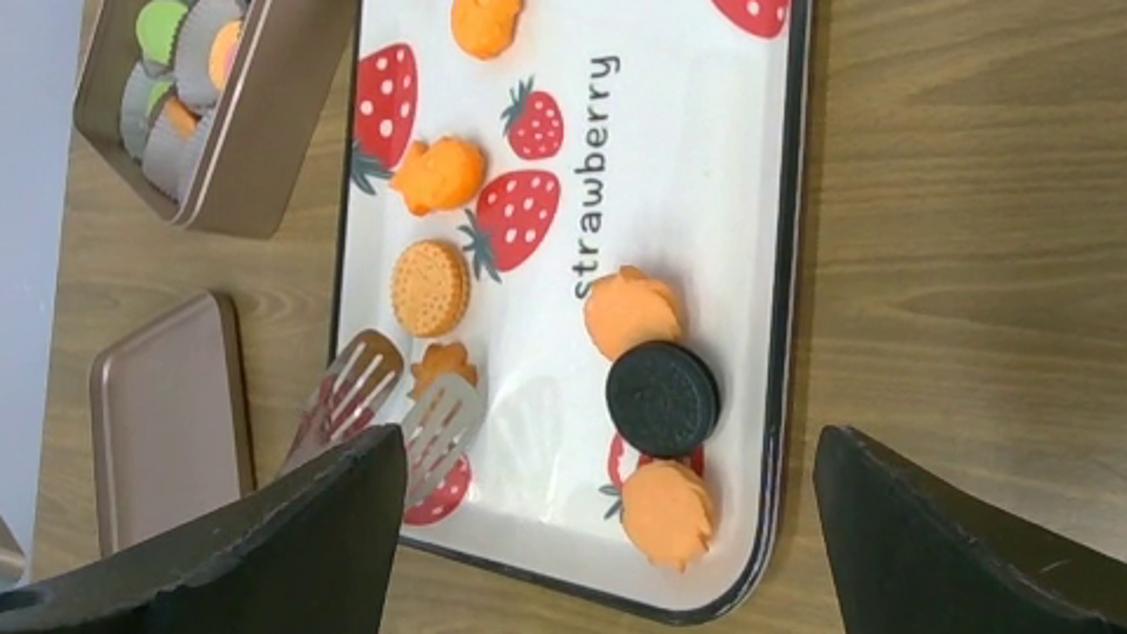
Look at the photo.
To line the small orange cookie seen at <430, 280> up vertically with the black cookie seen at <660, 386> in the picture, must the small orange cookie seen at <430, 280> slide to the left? no
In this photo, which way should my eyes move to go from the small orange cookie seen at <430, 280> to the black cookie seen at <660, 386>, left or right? right
